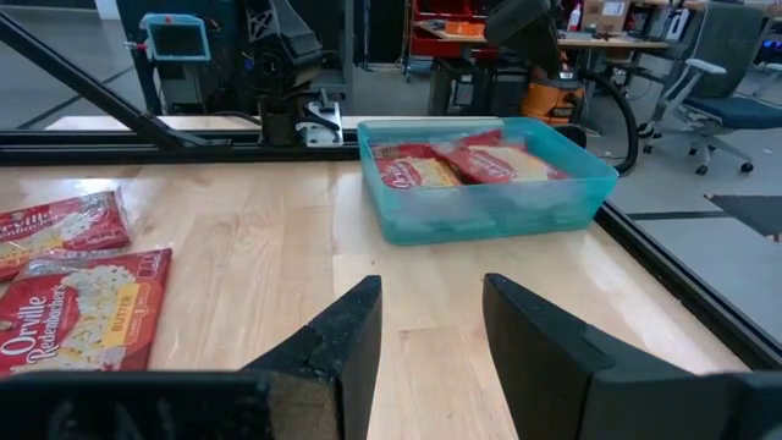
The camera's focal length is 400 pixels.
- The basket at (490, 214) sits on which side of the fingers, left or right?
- Right, judging by the image.
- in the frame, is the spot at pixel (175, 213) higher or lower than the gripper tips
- In the frame, the spot at pixel (175, 213) appears higher than the gripper tips.
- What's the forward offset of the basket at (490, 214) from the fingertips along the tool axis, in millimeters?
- The basket at (490, 214): 271 millimeters.
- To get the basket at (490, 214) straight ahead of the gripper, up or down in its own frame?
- Move the gripper down.
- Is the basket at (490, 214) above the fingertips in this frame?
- Yes.
